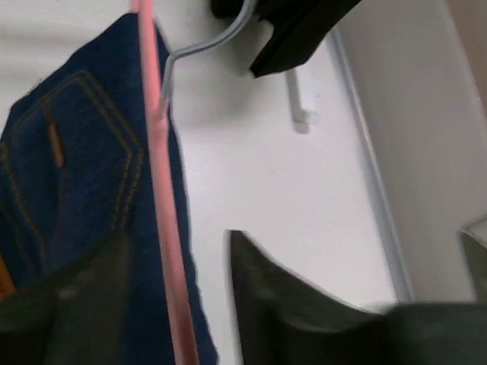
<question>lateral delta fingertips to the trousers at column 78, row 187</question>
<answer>left 5.0 cm</answer>
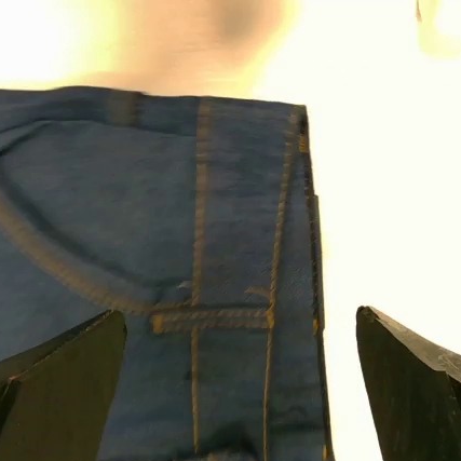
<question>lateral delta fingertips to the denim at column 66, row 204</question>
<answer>left 9.0 cm</answer>
